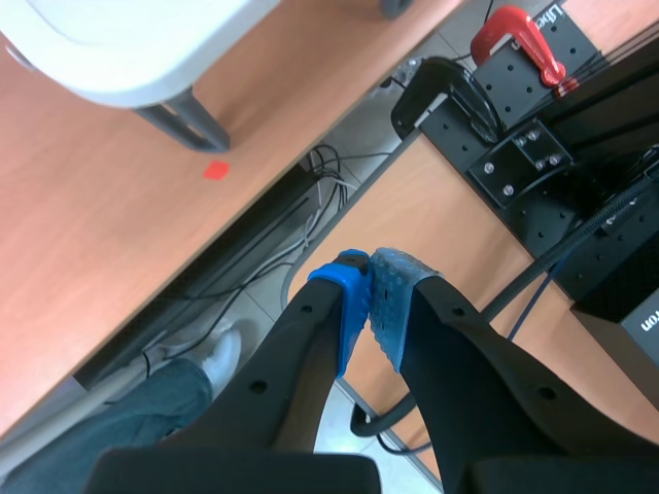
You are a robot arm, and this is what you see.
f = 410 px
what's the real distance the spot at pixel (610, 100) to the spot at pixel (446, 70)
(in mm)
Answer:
159
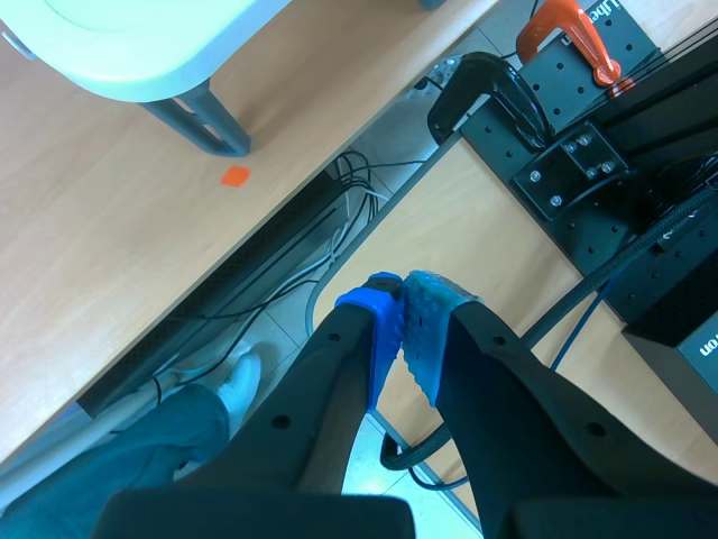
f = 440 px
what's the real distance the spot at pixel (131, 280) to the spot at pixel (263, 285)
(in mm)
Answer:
311
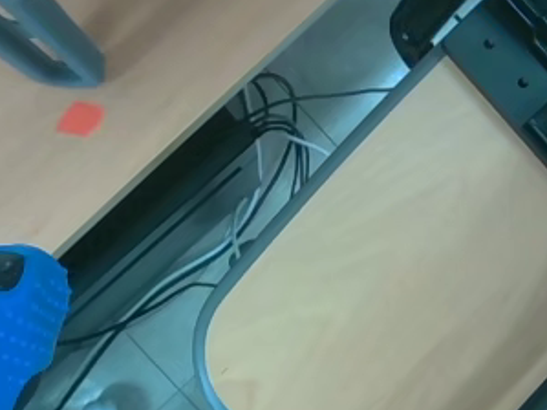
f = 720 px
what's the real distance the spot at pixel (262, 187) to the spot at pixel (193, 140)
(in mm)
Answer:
471
